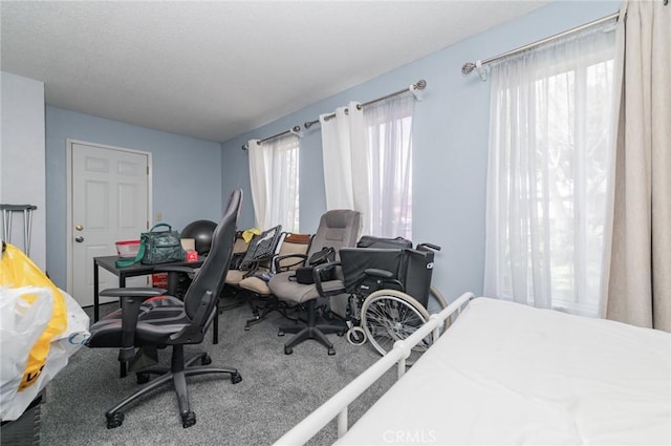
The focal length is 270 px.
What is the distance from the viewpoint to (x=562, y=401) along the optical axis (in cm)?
63

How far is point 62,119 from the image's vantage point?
3211 millimetres

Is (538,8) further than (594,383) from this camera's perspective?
Yes

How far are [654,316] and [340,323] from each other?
2.02 meters

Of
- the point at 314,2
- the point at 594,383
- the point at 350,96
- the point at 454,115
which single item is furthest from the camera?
the point at 350,96

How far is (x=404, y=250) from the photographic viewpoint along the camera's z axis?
1.86 meters

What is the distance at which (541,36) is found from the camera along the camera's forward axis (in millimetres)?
1757

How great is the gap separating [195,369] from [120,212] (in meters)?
3.11

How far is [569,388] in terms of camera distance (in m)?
0.68

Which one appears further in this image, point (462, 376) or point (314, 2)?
point (314, 2)

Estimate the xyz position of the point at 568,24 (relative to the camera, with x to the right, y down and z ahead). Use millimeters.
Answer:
(1426, -1212, 1657)

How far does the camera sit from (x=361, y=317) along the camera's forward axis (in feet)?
6.56

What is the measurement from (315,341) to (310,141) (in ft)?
7.17

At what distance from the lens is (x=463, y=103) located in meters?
2.07

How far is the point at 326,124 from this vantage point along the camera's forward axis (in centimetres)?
286

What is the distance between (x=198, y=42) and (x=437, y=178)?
2121mm

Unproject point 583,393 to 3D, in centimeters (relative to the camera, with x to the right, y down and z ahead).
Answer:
(60, 41, 66)

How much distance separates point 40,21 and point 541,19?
10.8 ft

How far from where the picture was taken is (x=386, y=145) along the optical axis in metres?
2.46

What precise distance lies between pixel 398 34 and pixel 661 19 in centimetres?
136

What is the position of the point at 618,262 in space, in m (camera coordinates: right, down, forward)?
(1.52, 0.21, 1.46)

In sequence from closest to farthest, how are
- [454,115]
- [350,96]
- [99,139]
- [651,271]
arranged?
[651,271]
[454,115]
[350,96]
[99,139]
